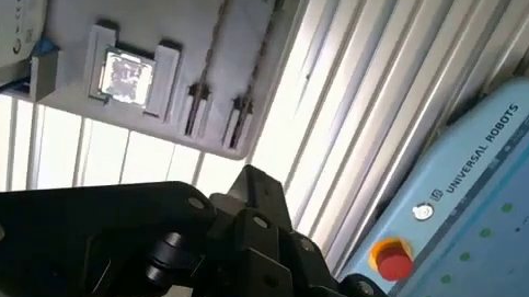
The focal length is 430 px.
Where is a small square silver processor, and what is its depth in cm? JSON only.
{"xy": [126, 76], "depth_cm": 32.1}
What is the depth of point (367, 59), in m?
0.333
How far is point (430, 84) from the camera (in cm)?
34.3
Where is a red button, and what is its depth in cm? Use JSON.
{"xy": [393, 262], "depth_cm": 36.1}
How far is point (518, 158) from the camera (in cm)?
34.2
